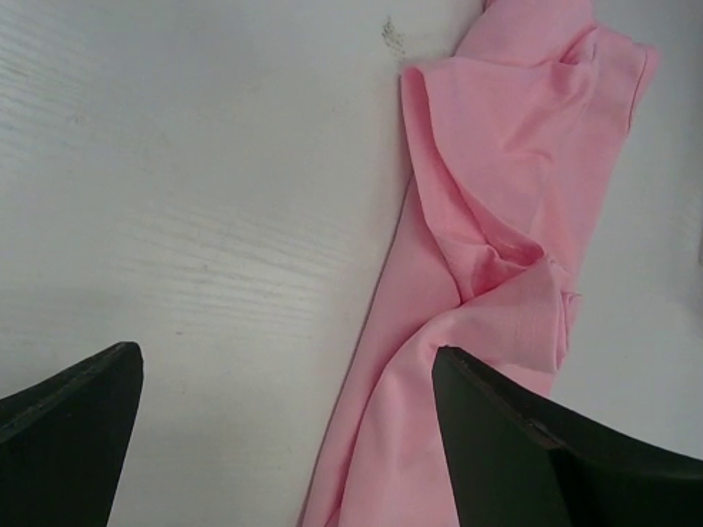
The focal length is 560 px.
farther item, the spot at 367,242 vs the spot at 196,290 - The spot at 367,242.
d(the spot at 240,513, the spot at 367,242) - 150 mm.
depth at the spot at 229,16 - 244 mm.
